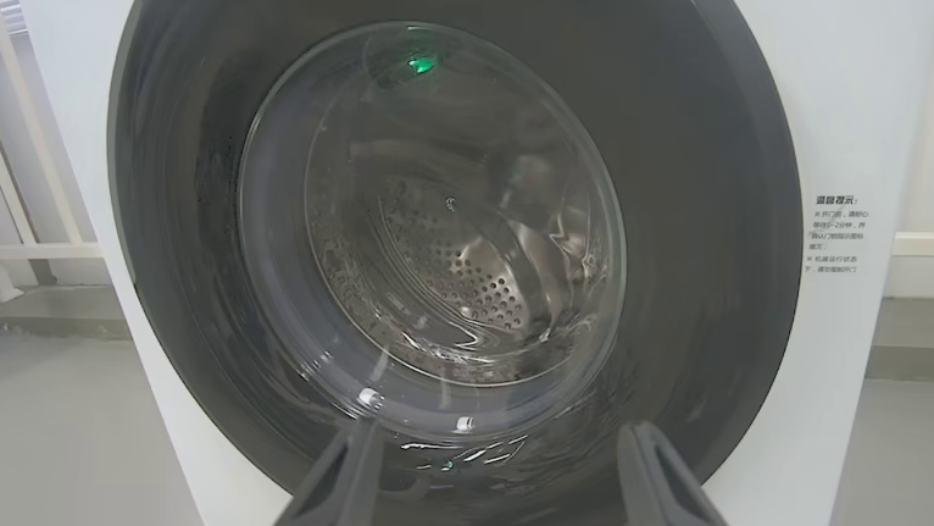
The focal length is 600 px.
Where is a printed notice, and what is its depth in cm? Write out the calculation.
Location: (838, 222)
Endpoints: (833, 273), (839, 195)
Span in the image = √((839 - 833)² + (273 - 195)²) = 78 px
Real span ≈ 4.5 cm
Depth = focal length · real span / span in the image = 600 · 4.5 / 78 = 34.6 cm
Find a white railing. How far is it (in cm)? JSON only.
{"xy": [51, 250], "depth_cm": 153.4}
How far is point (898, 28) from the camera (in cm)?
28.8
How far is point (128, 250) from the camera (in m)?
0.449
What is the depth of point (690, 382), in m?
0.356
